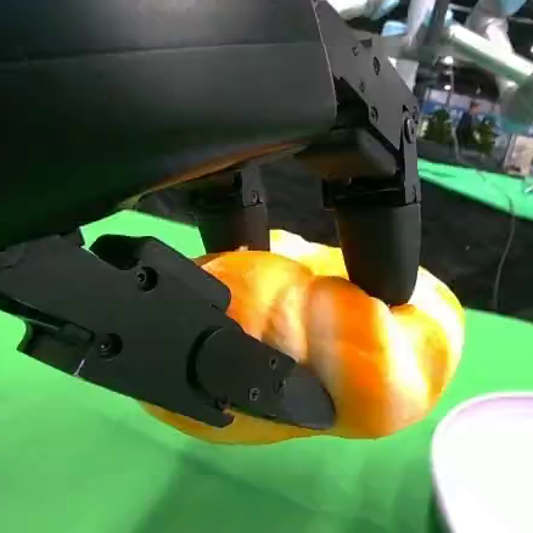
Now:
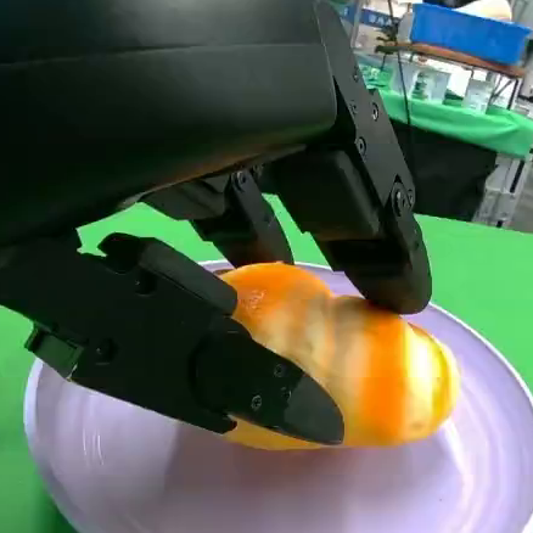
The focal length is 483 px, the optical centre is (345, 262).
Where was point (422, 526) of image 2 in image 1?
out of view
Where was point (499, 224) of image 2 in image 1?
out of view
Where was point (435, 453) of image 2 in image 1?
out of view
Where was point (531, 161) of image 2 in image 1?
out of view
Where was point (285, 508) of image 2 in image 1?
out of view
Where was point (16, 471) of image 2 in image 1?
out of view
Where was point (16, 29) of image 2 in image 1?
on the gripper
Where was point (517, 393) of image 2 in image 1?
out of view
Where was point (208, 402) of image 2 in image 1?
on the gripper
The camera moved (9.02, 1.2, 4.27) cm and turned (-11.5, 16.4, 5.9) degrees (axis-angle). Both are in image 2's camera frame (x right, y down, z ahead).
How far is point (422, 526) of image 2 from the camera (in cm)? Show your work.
Match in image 1: out of view, so can't triangulate
Depth by eye ≈ 16.2 cm
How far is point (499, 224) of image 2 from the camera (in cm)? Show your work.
Match in image 1: out of view, so can't triangulate
Depth by eye ≈ 102.1 cm
